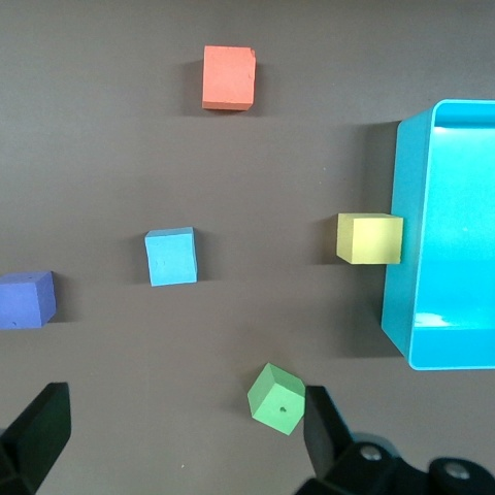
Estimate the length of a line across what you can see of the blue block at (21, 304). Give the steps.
Actual size ≈ 7.1 cm
Edge pixels: (19, 273), (23, 328)
Size in pixels = √((23 - 19)² + (328 - 273)²) = 55 px
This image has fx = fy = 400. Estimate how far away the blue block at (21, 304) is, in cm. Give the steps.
Depth = focal length × actual size / size in pixels = 400 × 7.1 / 55 = 51.6 cm
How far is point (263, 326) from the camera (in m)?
0.577
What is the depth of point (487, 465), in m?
0.637
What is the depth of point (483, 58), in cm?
51.9
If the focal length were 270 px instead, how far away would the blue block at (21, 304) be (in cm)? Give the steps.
Depth = focal length × actual size / size in pixels = 270 × 7.1 / 55 = 34.9 cm
